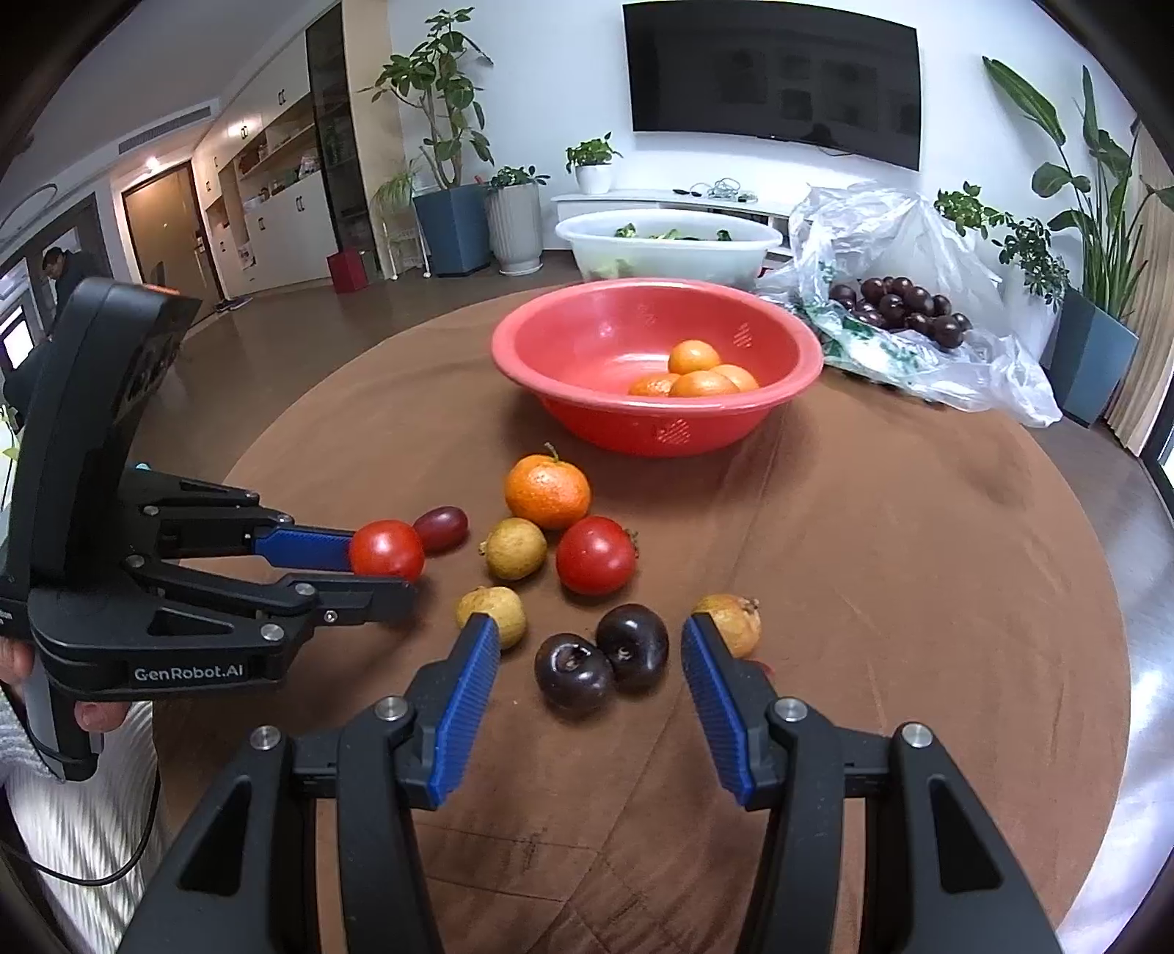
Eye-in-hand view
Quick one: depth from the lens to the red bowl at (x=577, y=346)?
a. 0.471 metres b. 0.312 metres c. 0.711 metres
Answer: b
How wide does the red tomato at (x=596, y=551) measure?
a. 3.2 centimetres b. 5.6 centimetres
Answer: a
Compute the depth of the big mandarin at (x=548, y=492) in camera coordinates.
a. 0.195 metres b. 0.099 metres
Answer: a
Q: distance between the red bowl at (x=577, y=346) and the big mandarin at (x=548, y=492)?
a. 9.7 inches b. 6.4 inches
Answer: b
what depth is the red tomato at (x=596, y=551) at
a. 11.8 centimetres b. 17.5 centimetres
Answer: b
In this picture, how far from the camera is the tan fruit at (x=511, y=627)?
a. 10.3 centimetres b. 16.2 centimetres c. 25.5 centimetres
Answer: b
